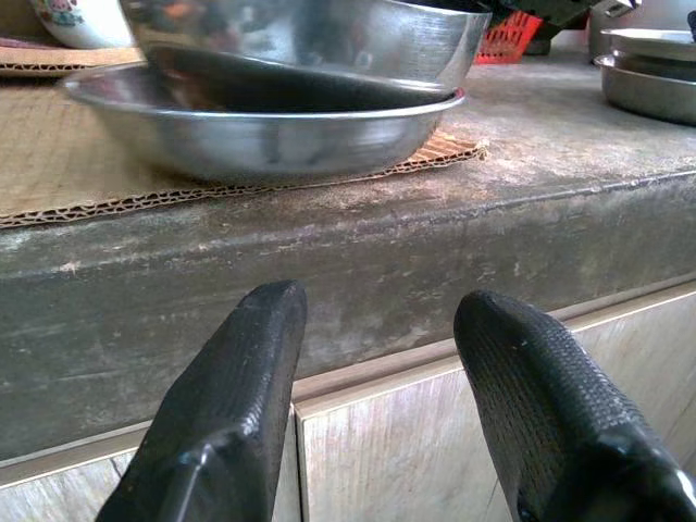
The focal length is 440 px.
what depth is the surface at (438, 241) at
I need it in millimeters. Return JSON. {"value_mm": 188}
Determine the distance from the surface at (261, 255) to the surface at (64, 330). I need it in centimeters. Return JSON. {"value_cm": 6.9}
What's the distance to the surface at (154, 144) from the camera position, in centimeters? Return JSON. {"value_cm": 16.1}
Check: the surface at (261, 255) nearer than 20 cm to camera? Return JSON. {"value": true}
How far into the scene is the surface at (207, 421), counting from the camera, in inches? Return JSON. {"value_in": 2.3}
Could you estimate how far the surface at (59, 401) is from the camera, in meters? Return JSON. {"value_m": 0.163}
